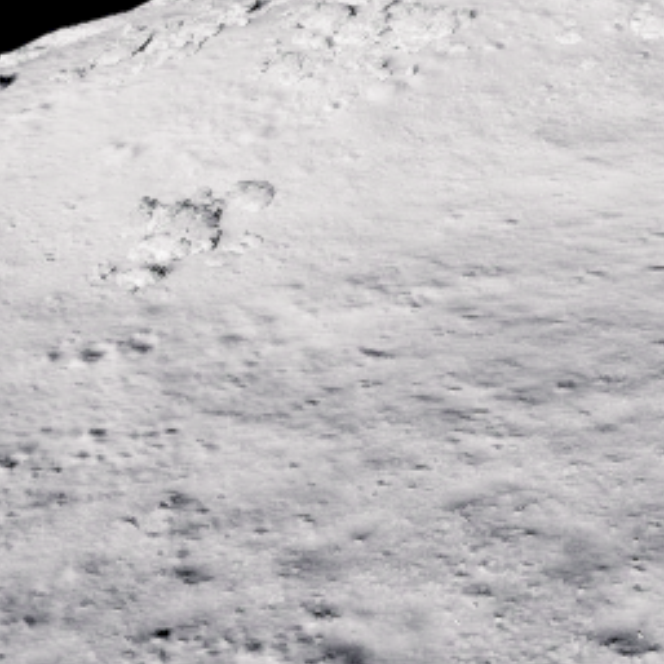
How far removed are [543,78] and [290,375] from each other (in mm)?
15034

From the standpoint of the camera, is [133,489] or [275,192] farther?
[275,192]

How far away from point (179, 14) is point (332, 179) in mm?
23005

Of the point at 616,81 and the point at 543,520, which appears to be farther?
the point at 616,81

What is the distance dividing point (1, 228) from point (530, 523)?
72.5ft

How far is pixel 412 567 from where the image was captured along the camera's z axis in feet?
32.9

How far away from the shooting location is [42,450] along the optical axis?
1600 cm

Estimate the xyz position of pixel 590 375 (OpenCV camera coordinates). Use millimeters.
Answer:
(4175, 704, 12764)

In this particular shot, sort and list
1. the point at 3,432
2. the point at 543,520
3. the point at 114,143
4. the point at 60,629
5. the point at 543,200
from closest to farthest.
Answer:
1. the point at 543,520
2. the point at 60,629
3. the point at 3,432
4. the point at 543,200
5. the point at 114,143

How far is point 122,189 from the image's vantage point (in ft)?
89.7

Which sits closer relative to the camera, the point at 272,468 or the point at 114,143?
the point at 272,468

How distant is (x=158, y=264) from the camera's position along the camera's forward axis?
22528mm

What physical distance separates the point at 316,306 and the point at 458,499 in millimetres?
8351

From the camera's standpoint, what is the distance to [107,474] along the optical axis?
1454 centimetres

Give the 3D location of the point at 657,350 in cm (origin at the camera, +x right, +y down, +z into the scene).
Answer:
(533, 29, 1283)

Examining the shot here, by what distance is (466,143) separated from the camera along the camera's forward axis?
940 inches

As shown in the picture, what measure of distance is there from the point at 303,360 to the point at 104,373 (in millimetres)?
4656

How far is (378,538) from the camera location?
10774 mm

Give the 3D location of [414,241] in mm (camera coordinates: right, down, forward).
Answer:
(2118, -2197, 20124)

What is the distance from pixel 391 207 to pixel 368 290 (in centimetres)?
428

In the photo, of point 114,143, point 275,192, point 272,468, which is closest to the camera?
point 272,468

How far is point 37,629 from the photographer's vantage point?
1131 centimetres

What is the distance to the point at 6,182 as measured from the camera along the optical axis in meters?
30.6
